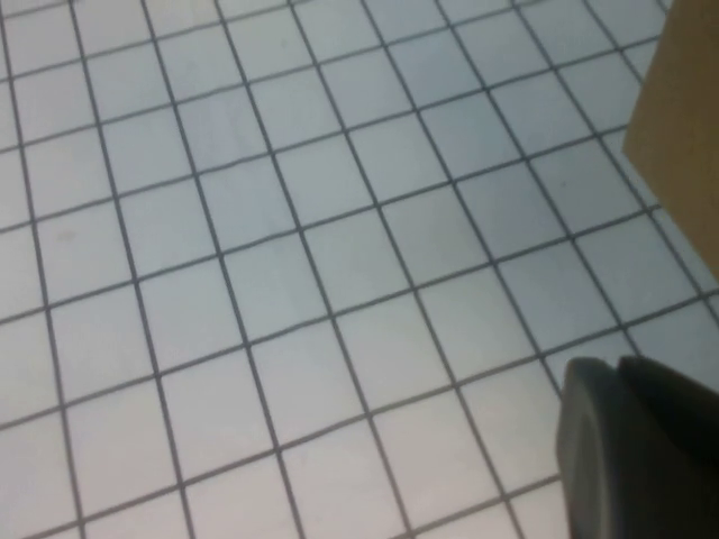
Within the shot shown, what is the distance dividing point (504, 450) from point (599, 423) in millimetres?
198

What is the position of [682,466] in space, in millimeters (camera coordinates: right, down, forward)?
(39, 22, 80)

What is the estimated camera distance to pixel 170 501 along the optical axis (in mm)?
275

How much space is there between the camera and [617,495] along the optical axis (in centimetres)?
7.5

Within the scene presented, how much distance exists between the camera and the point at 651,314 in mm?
311

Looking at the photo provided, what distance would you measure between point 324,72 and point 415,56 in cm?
5.2

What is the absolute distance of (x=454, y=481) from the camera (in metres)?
0.277

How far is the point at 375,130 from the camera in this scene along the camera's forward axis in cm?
36.1

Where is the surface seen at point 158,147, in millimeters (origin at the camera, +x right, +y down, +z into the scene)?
(-100, -68, 358)

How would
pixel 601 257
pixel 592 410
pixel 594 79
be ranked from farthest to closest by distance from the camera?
pixel 594 79 > pixel 601 257 > pixel 592 410

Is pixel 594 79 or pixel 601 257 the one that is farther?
pixel 594 79

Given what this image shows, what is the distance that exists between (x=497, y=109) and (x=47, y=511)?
0.289 metres

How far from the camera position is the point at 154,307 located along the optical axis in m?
0.315

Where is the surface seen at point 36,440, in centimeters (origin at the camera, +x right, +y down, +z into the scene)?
(-13.2, 6.9, 28.8)

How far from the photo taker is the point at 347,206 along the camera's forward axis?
1.113 feet

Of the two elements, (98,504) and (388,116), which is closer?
(98,504)

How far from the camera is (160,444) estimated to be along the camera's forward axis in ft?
0.939

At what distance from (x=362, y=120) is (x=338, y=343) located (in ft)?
0.422

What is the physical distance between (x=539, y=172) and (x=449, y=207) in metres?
0.052

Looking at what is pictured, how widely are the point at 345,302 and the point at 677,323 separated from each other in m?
0.150

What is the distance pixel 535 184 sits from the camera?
0.344m

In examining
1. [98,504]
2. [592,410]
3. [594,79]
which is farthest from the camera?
[594,79]

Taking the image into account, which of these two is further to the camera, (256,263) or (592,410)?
(256,263)
